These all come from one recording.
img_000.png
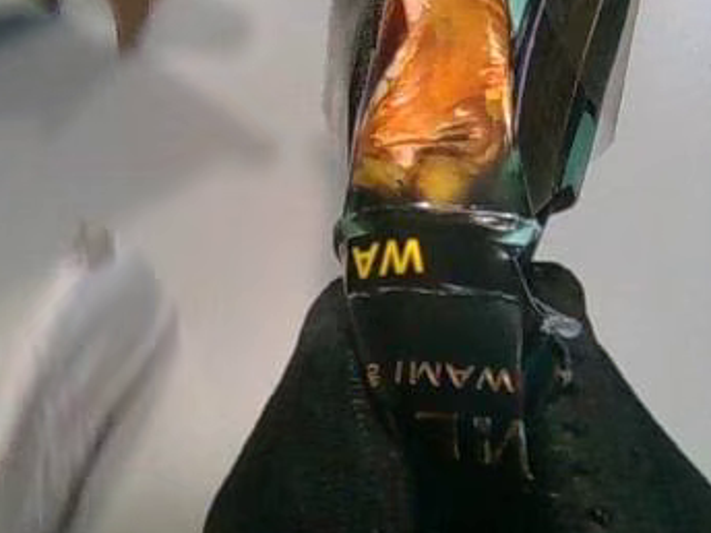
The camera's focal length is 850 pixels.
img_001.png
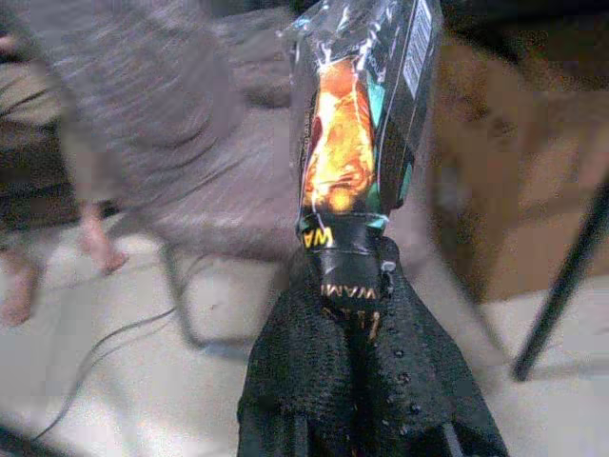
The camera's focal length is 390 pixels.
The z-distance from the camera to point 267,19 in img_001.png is 101.6 centimetres.
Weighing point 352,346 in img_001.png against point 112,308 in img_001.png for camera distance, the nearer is point 352,346 in img_001.png.
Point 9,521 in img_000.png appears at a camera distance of 13.5 centimetres.
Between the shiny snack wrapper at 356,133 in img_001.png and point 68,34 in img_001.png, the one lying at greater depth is point 68,34 in img_001.png.
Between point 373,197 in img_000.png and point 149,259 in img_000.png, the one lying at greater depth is point 149,259 in img_000.png.
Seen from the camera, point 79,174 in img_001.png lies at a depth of 92.7 centimetres.
